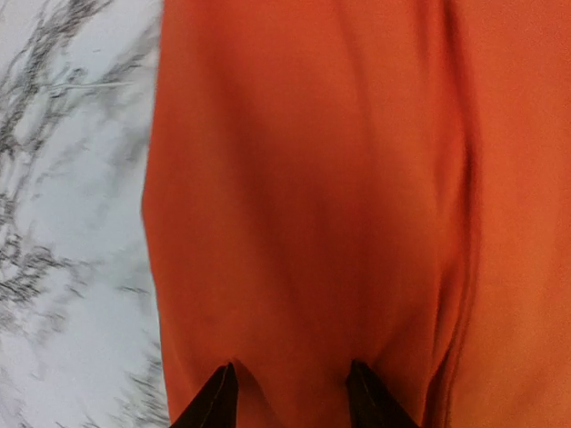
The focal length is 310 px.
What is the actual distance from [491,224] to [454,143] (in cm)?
2.6

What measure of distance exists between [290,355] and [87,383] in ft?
0.396

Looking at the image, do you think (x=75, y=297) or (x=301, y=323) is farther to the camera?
(x=75, y=297)

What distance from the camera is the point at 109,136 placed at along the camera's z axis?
0.106m

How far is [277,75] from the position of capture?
87 mm

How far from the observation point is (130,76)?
0.337ft

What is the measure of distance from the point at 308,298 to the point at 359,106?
5.9 centimetres

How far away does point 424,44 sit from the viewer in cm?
7.7

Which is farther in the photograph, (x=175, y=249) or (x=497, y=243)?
(x=175, y=249)

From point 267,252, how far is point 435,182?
53 mm

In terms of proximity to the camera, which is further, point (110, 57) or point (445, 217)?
point (110, 57)

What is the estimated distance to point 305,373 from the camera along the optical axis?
0.301ft

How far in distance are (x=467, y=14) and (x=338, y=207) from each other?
7.7 centimetres

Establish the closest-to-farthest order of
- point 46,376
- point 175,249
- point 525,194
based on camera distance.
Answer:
1. point 525,194
2. point 175,249
3. point 46,376

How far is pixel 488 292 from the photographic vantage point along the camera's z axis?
7.5cm

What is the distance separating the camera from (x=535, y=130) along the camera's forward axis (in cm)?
6.9

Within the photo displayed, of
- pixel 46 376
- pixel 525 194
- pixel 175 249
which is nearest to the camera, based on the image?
pixel 525 194

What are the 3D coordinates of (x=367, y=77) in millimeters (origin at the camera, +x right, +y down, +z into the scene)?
(24, -40, 81)

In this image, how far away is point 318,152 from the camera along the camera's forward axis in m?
0.087

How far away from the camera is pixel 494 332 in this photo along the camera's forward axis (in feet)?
0.243

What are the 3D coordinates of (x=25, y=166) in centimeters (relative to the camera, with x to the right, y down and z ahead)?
(-13.8, -2.6, 12.1)

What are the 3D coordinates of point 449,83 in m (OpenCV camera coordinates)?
(0.049, -0.039, 0.077)

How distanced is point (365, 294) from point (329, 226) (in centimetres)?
2.3
